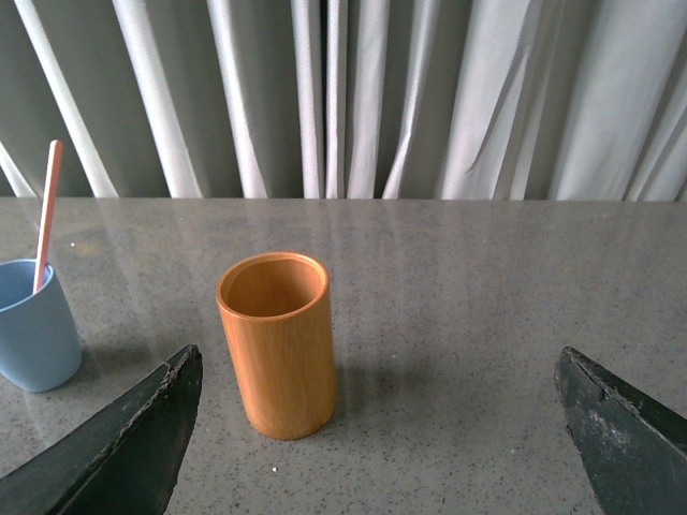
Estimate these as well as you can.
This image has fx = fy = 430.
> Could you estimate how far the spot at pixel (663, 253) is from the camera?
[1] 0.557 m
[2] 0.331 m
1
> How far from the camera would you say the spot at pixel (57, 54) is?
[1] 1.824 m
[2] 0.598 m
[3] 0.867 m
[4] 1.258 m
2
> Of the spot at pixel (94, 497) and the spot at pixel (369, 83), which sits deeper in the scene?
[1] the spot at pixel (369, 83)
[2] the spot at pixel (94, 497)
1
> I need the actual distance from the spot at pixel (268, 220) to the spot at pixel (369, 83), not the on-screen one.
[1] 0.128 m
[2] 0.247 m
2
